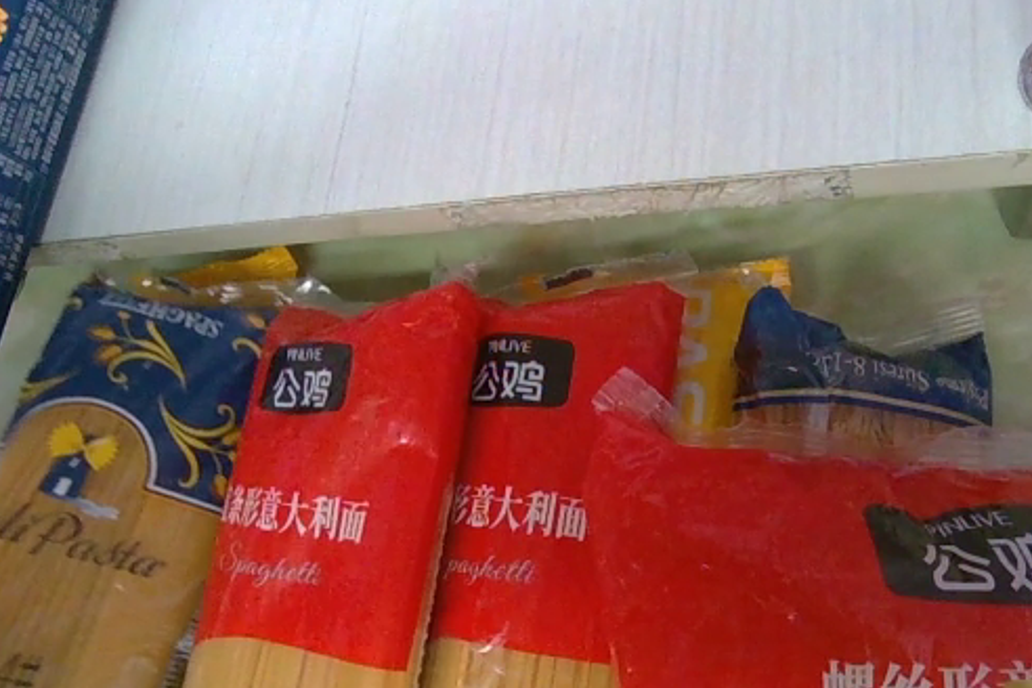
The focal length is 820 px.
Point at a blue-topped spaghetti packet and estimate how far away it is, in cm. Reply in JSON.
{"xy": [810, 384], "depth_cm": 21.2}
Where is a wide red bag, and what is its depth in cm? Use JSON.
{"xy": [825, 621], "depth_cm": 16.0}
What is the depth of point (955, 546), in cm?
17.0
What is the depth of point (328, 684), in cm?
21.1
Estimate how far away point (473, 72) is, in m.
0.25
